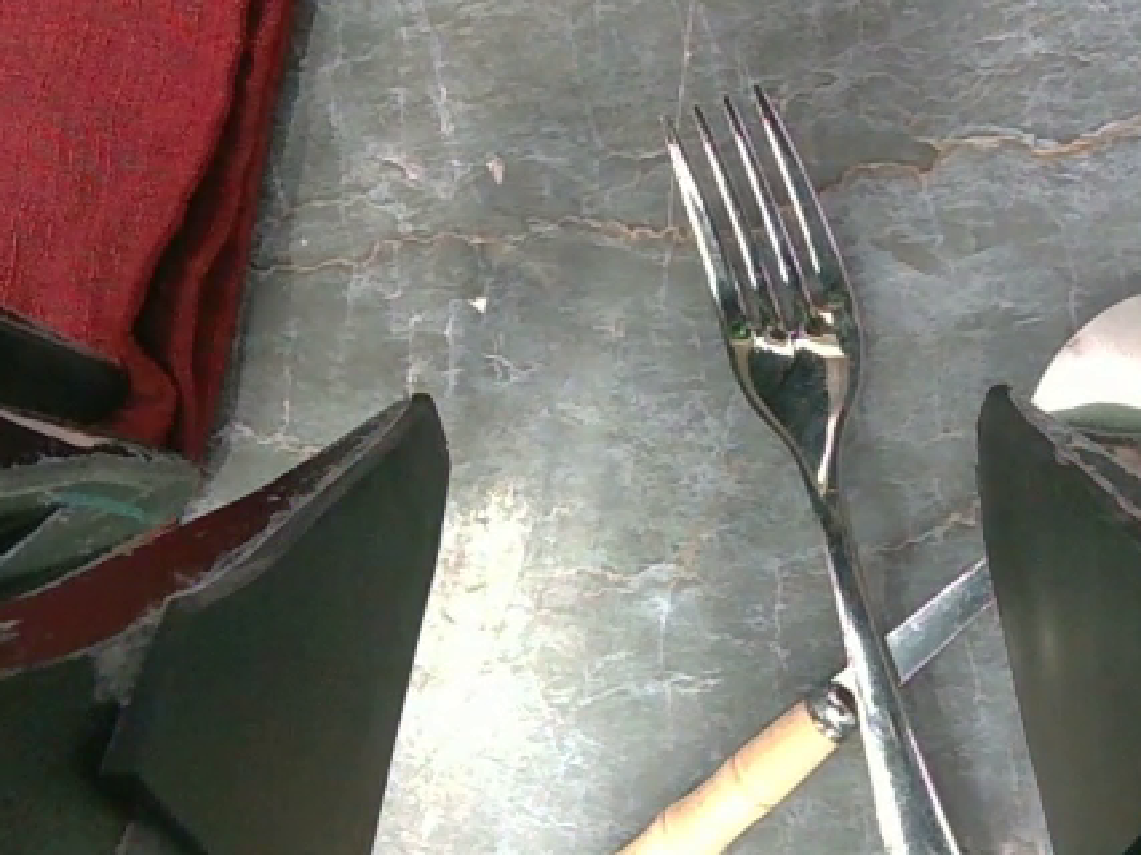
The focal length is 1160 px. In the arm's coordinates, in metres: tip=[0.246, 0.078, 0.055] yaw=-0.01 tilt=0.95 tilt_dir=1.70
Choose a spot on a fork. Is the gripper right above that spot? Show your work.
Fork: at (778, 287)
Where the gripper would land: (763, 407)
Gap right in the picture: about 0.003 m
Gap up in the picture: about 0.020 m
Picture right, in the arm's axes = (cos(yaw), sin(yaw)) = (cos(-0.01), sin(-0.01)) = (1.000, -0.010)
Picture up, in the arm's axes = (-sin(yaw), cos(yaw)) = (0.010, 1.000)
Move = gap right * picture right + gap up * picture up = 0.003 * (1.000, -0.010) + 0.020 * (0.010, 1.000) = (0.003, 0.020) m
Goal = tip + move = (0.246, 0.078) + (0.003, 0.020) = (0.249, 0.098) m
Length of the move = sqrt(0.003^2 + 0.020^2) = 0.02022 m
Lined up (within 0.02 m)? 0.02022 >= 0.02, so no
